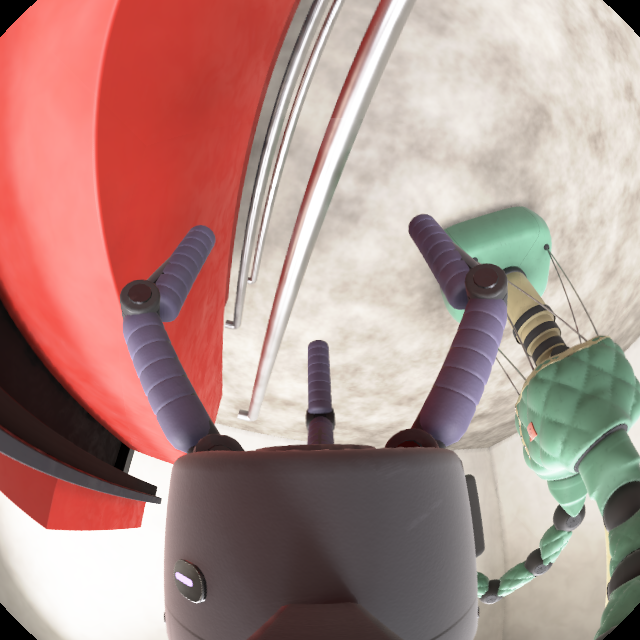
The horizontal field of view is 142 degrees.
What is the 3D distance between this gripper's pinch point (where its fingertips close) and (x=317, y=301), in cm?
109.6

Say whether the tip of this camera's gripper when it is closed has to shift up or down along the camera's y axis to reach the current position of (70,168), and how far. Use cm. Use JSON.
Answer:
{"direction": "up", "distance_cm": 4.0}

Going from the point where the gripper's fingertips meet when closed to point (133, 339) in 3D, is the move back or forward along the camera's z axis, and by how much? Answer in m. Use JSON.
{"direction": "back", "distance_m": 0.069}

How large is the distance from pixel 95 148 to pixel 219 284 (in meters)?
0.31

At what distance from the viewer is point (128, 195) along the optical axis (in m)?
0.09

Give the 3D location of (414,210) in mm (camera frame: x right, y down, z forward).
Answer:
(358, -414, 869)

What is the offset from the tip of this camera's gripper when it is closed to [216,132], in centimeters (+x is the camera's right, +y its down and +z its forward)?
(-7.9, -12.6, 2.6)

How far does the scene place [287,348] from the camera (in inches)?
58.69

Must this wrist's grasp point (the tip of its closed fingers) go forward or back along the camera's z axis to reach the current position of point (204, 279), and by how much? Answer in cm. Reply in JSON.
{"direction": "forward", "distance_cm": 14.2}

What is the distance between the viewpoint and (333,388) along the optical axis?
1.80 m

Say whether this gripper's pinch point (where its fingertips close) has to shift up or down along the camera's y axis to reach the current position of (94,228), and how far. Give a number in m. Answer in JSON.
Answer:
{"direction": "up", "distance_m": 0.018}

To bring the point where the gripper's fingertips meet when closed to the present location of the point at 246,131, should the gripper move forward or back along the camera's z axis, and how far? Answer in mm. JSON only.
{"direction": "forward", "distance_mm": 93}

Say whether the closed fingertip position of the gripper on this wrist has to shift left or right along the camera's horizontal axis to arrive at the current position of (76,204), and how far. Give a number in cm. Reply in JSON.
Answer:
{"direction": "left", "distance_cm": 10.3}

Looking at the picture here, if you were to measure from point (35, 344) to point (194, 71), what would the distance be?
30.9 centimetres

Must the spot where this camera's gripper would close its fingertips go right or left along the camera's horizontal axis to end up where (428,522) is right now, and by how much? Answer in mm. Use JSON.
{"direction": "right", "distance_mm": 21}

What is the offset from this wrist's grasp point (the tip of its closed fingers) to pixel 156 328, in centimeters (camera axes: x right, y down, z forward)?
(-4.4, 2.5, -6.4)

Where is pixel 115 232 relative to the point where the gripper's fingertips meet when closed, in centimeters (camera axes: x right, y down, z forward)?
(-9.3, -1.9, -3.9)

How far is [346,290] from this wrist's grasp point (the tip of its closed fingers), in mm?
1052

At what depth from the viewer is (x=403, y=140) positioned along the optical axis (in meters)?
0.68

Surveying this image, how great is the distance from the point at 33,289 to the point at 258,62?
270 millimetres
